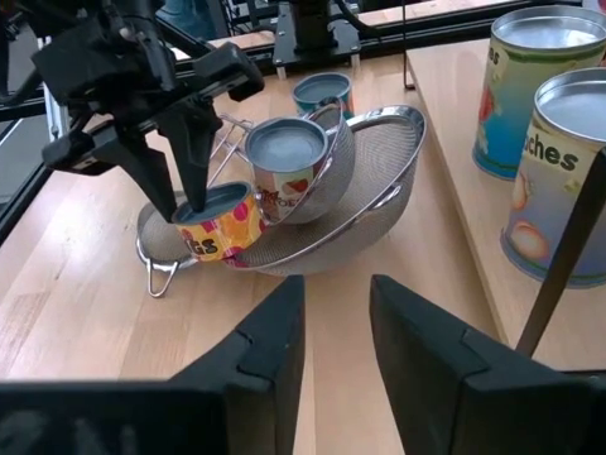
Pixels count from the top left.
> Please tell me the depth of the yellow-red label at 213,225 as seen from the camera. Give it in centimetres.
around 28.5 centimetres
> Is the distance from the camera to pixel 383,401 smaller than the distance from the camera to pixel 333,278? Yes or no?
yes
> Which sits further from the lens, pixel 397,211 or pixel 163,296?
pixel 163,296
